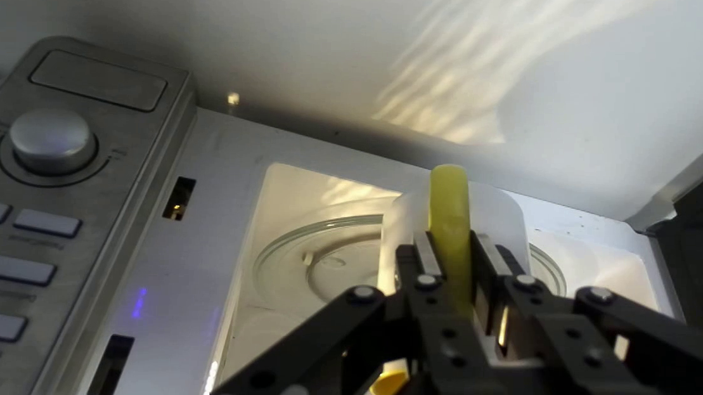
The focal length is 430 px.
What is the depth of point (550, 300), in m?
0.12
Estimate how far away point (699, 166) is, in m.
0.29
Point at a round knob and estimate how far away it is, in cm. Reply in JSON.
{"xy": [51, 137], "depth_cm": 19.0}
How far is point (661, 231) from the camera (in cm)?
31.8
